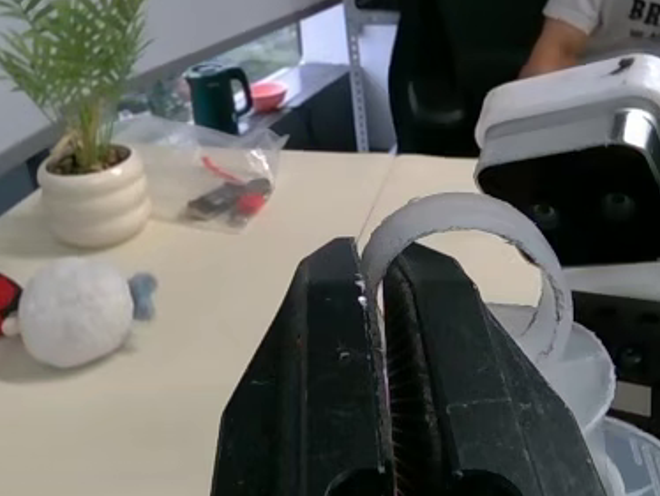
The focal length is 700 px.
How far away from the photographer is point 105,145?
0.606m

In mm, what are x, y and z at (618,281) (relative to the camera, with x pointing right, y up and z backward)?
(73, -8, -181)

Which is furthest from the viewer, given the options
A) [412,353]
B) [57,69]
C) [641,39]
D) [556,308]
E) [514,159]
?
[641,39]

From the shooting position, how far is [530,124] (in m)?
0.159

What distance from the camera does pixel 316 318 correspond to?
7.5 cm

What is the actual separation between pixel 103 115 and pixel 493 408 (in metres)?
0.580

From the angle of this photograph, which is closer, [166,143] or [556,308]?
[556,308]

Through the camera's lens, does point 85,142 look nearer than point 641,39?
Yes

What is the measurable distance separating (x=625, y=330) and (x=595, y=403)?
0.075 meters

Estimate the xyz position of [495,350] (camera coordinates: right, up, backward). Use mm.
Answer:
(17, -10, -72)

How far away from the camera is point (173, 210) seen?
0.643 meters

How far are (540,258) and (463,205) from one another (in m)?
0.016

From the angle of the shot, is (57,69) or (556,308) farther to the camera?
(57,69)

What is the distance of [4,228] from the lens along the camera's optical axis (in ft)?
2.042

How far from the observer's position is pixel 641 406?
0.519ft

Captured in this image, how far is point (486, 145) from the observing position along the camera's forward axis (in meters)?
0.166

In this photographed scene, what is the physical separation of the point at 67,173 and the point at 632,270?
0.518 metres

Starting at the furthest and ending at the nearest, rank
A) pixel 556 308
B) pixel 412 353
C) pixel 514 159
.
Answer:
pixel 514 159 > pixel 556 308 > pixel 412 353

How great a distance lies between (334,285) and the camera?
0.081 meters

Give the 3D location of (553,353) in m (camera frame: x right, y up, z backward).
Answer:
(0.034, -0.016, -0.107)

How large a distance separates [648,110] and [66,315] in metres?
0.386

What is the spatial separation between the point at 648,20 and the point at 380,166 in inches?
22.83

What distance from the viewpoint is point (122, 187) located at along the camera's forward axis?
0.592 meters
